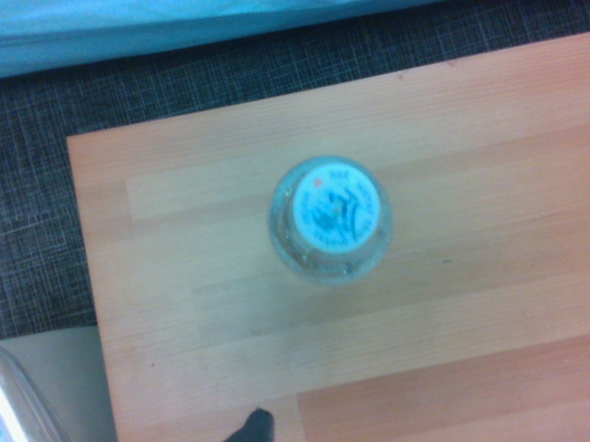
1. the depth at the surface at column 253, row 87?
Approximately 89.2cm.
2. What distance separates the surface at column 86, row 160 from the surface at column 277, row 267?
Approximately 16.5cm.
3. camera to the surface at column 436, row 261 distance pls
Approximately 41.3cm.
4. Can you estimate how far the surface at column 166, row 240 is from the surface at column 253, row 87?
Approximately 52.7cm.
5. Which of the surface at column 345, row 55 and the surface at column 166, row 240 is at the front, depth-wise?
The surface at column 166, row 240.
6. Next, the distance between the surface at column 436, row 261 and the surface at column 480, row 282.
Approximately 3.5cm.
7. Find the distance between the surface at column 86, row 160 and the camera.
Approximately 42.3cm.
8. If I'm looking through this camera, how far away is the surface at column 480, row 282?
Approximately 41.1cm.
